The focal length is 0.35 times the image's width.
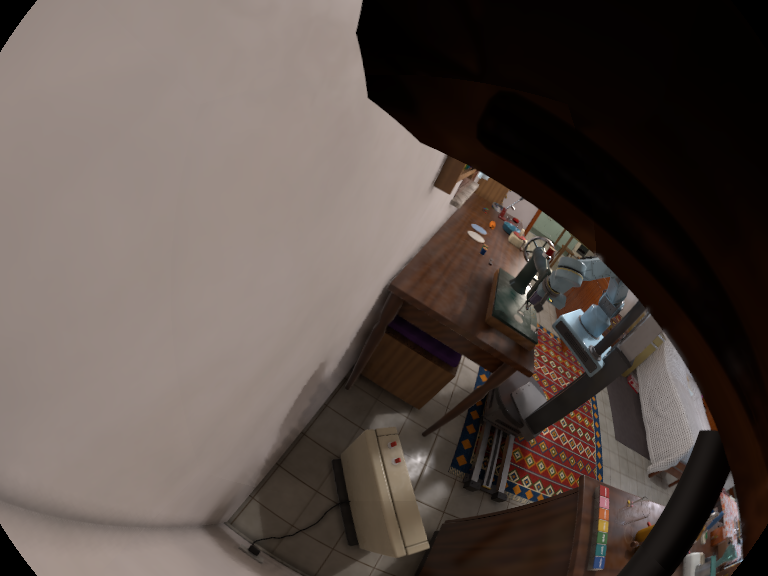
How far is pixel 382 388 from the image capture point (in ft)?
4.756

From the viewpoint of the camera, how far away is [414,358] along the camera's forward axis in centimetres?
122.0

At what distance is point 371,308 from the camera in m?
0.922

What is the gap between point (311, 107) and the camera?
0.157 meters

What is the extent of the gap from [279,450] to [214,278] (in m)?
0.963

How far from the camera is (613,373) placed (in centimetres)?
86.4

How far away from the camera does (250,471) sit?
59.7 cm

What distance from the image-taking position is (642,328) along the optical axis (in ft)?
2.521

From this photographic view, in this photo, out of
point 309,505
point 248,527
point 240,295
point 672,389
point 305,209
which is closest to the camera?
point 240,295

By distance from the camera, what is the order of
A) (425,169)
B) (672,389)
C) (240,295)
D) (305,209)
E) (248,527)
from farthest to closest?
(672,389), (248,527), (425,169), (305,209), (240,295)

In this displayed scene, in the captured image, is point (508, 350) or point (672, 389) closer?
point (508, 350)

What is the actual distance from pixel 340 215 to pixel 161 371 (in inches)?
9.71

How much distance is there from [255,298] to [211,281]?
7.1 cm

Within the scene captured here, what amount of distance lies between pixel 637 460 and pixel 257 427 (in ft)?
11.185

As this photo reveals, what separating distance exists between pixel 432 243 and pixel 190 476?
47.57 inches

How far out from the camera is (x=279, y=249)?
0.233 metres

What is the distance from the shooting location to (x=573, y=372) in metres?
2.197

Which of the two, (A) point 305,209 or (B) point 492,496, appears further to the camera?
(B) point 492,496

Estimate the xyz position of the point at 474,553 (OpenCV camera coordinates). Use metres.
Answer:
(0.307, 0.901, 0.568)

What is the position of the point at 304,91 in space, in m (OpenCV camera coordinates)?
(-0.052, -0.129, 0.141)

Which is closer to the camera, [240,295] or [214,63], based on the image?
[214,63]

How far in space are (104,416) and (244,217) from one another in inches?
7.21

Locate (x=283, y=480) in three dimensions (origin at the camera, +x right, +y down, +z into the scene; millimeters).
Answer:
(-429, 821, 901)
